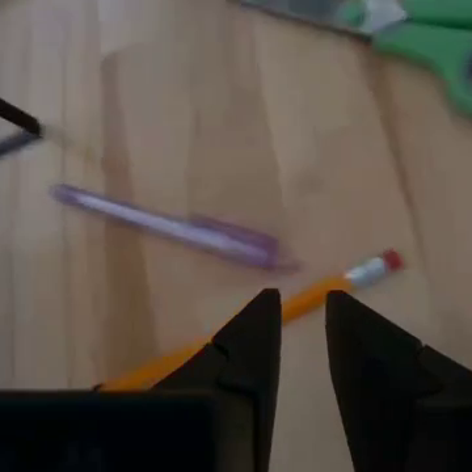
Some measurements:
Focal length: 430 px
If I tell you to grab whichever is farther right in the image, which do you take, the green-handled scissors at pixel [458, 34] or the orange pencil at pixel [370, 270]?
the green-handled scissors
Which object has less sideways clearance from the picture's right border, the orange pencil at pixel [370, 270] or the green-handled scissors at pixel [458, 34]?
the green-handled scissors
